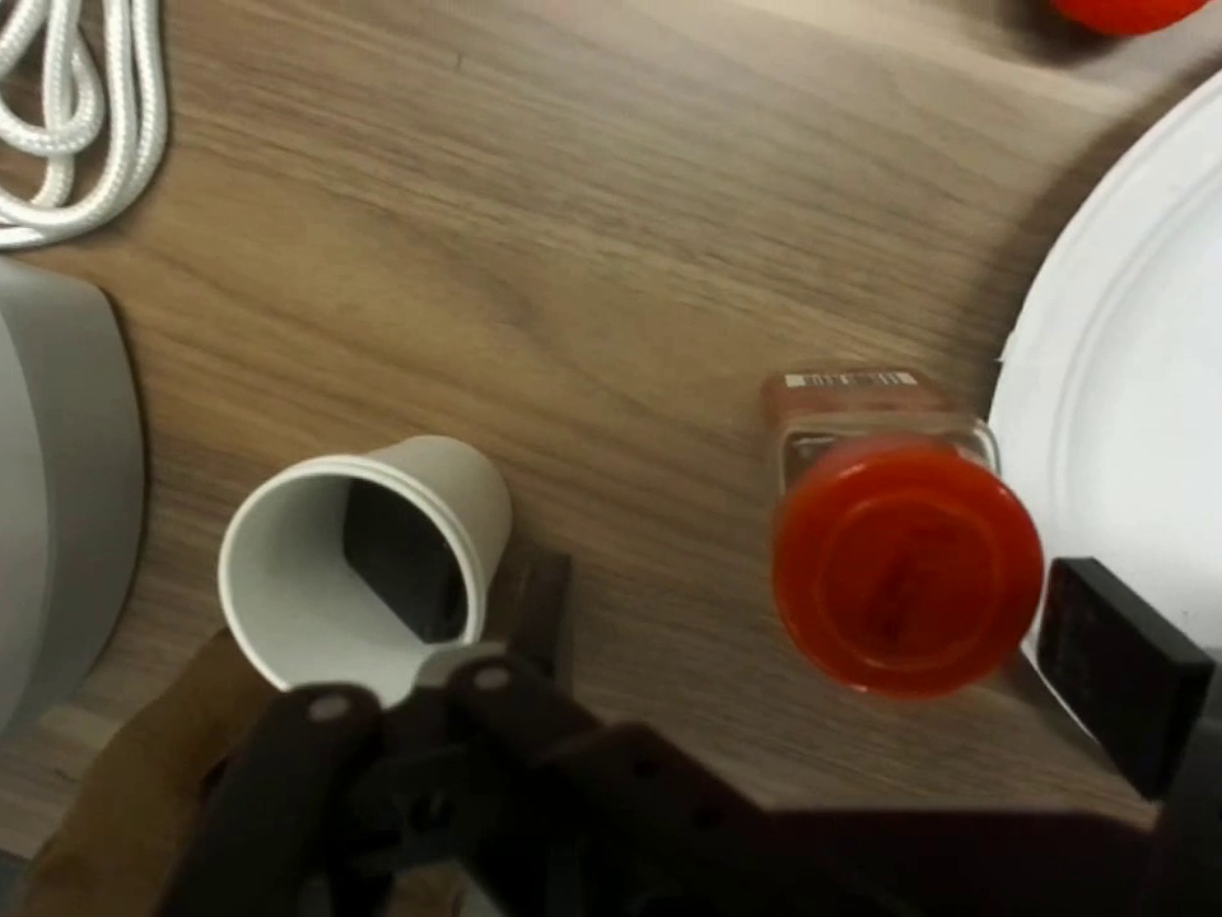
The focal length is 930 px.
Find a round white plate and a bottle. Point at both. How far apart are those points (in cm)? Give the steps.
Round white plate: pixel (1218, 418), depth ≈ 24.2 cm
Bottle: pixel (906, 539), depth ≈ 15.1 cm
Gap across the image ≈ 11.0 cm
Depth gap = 24.2 − 15.1 = 9.1 cm
Total distance = √(gap across the image² + depth gap²) = √(11.0² + 9.1²) = 14.3 cm
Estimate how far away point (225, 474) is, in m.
0.28
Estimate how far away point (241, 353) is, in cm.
27.0
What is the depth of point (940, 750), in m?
0.28
